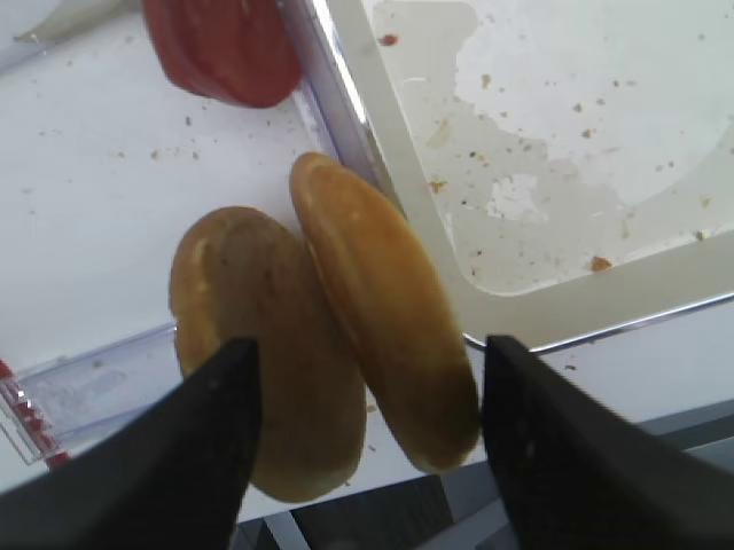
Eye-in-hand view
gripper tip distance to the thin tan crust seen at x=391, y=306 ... 18 millimeters
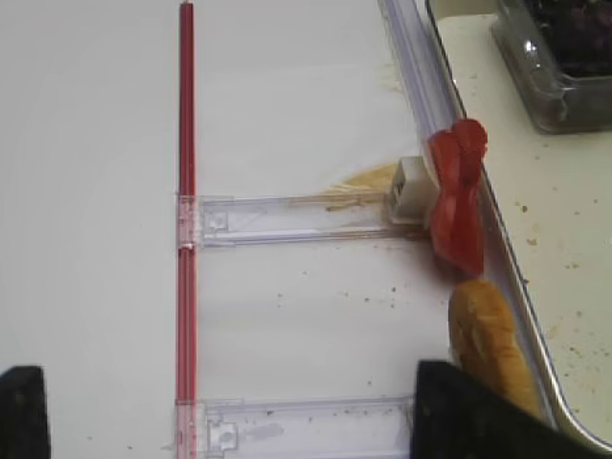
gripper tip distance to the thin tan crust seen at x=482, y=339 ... 179 millimeters
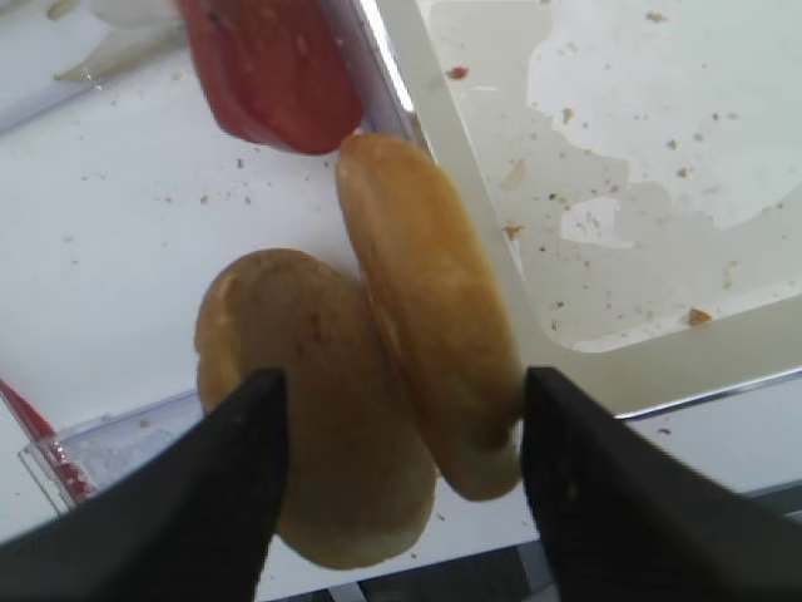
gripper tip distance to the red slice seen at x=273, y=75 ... 78 millimeters
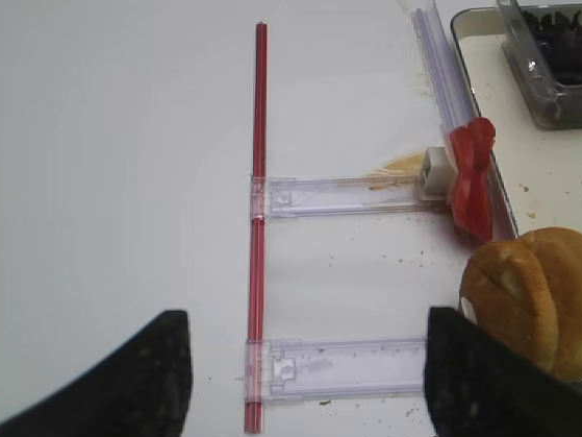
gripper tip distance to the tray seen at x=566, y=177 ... 359 millimeters
